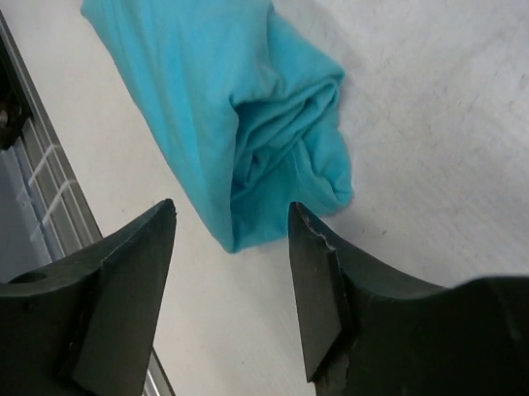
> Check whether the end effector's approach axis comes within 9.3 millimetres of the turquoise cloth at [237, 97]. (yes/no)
No
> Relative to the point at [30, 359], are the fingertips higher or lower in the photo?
In the photo, the fingertips appear higher than the point at [30, 359].
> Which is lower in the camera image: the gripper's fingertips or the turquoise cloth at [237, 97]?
The gripper's fingertips are lower in the camera image.
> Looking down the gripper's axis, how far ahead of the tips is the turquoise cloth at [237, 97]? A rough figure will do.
Still 4 centimetres.
